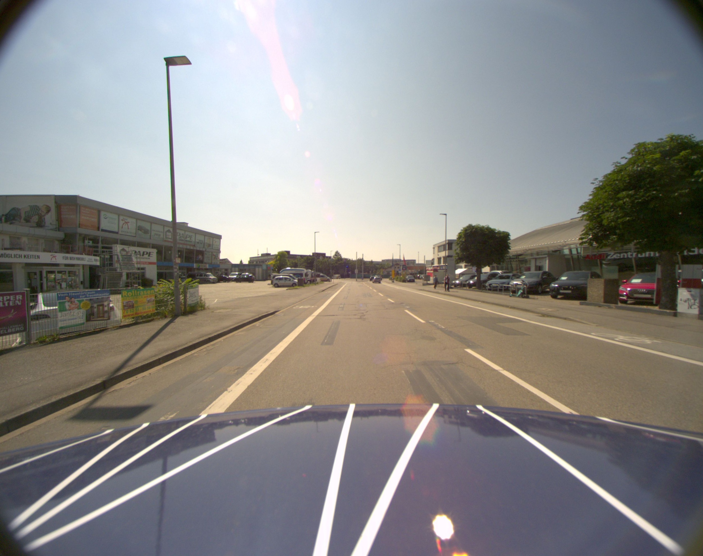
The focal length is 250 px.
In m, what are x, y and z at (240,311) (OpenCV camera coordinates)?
(-5.39, 1.46, 11.86)

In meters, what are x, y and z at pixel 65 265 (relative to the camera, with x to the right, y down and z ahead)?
(-25.63, -1.37, 21.99)

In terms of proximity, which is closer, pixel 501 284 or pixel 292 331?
pixel 292 331

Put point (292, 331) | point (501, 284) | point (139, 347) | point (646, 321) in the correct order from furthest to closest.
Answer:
point (501, 284) > point (646, 321) > point (292, 331) > point (139, 347)

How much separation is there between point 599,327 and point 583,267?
66.0ft

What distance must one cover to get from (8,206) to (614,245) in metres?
54.0

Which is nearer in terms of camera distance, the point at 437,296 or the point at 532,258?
the point at 437,296

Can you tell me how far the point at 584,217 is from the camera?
1118 cm

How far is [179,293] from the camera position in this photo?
964cm

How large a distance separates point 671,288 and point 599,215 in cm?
370

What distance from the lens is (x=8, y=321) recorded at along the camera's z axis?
15.9ft

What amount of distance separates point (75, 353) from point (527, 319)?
539 inches

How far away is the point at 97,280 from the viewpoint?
2656cm

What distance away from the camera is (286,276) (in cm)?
3666

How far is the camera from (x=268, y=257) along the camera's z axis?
72.0 meters

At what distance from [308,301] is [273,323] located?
814 cm

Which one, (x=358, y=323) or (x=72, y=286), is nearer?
(x=358, y=323)

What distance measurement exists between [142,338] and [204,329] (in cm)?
156

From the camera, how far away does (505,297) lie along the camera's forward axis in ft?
57.8

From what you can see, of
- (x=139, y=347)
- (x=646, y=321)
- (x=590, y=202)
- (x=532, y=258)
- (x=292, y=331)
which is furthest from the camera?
(x=532, y=258)

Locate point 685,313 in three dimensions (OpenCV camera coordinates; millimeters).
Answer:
(11285, 1101, 8377)

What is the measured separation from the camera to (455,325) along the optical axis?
8514 millimetres

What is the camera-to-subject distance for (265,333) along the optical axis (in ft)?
25.4
